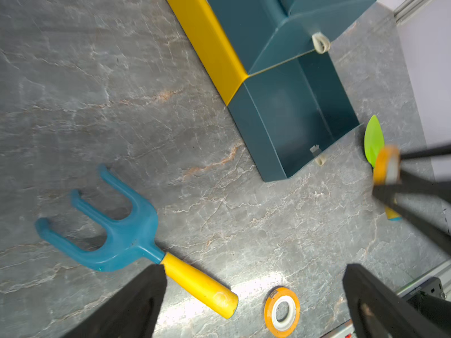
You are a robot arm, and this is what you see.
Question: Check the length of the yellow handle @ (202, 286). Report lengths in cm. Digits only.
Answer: 9.8

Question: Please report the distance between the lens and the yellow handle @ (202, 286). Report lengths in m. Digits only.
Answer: 0.210

